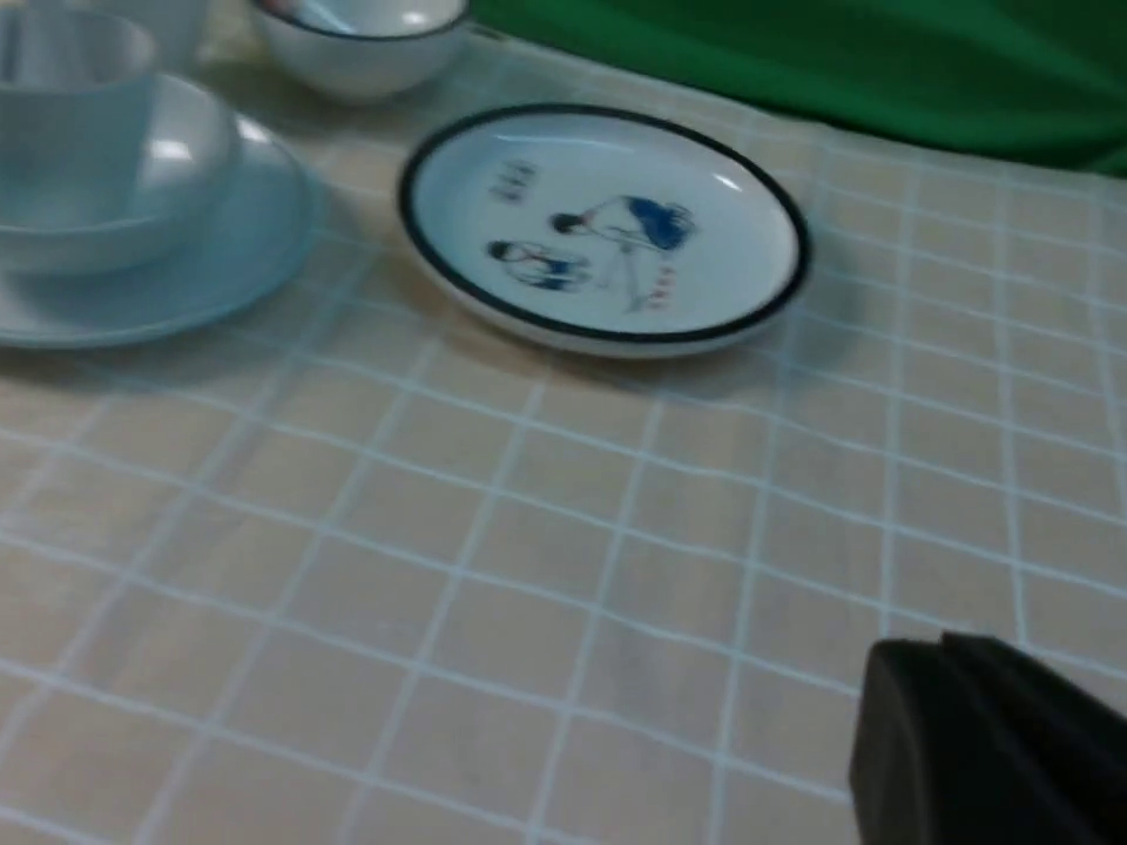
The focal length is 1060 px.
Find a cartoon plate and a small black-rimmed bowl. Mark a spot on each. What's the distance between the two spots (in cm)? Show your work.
Cartoon plate: at (606, 232), depth ≈ 50.1 cm
Small black-rimmed bowl: at (362, 48), depth ≈ 49.3 cm
Gap across the image ≈ 14.0 cm
Depth gap = 50.1 - 49.3 = 0.8 cm
Straight-line distance = sqrt(gap across the image^2 + depth gap^2) = sqrt(14.0^2 + 0.8^2) = 14.0 cm
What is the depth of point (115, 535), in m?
0.345
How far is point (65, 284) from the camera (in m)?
0.409
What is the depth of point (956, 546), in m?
0.400
